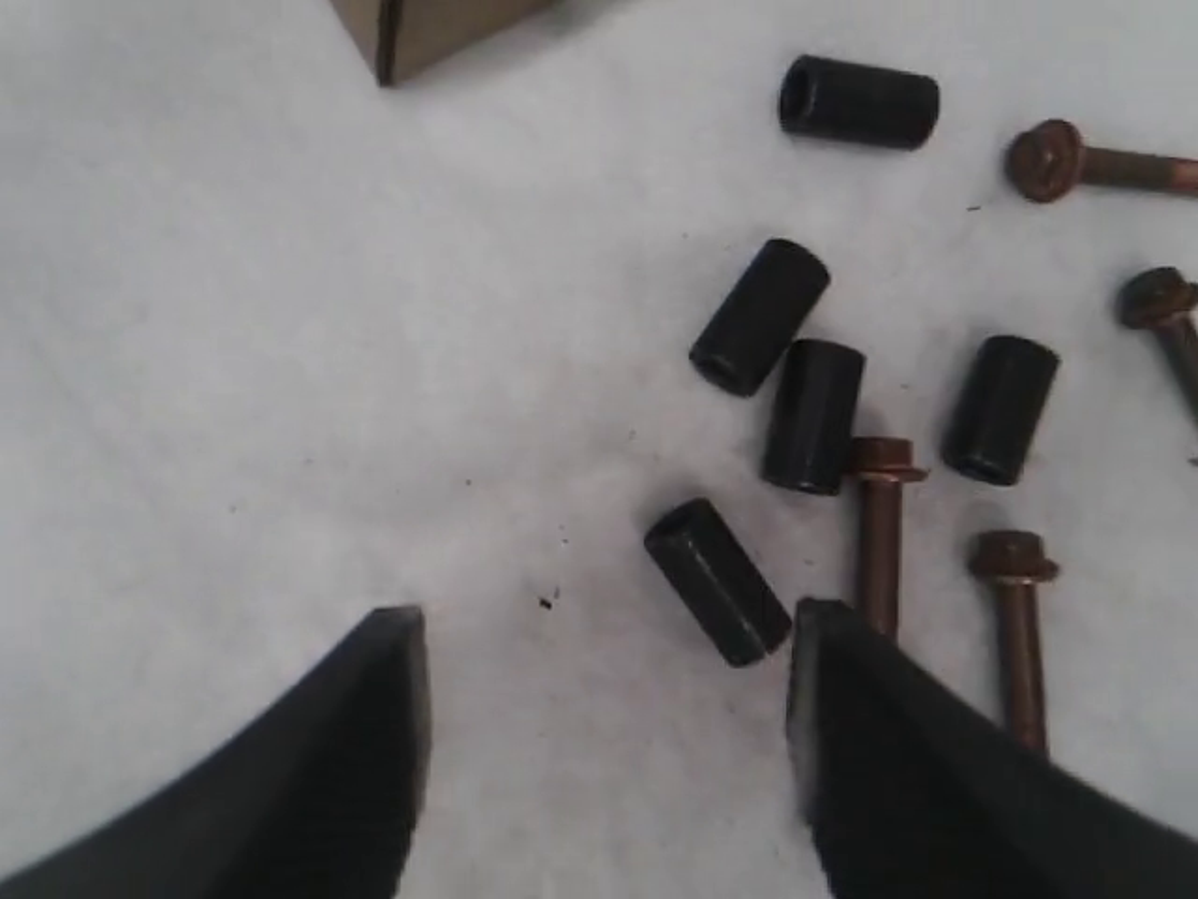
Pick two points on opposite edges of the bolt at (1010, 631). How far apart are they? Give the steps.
Physical size ≈ 4.6 cm
Endpoints: (1005, 717), (1016, 532)
Size in the image = sqrt((1016 - 1005)^2 + (717 - 532)^2) = 185 px
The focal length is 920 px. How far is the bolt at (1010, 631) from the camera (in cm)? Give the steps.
Distance = focal length * physical size / size in the image = 920 * 4.6 / 185 = 22.9 cm
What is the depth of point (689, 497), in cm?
20.7
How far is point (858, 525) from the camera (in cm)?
21.8
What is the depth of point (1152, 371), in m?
0.237
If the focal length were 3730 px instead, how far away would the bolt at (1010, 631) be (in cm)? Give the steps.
Distance = focal length * physical size / size in the image = 3730 * 4.6 / 185 = 92.7 cm
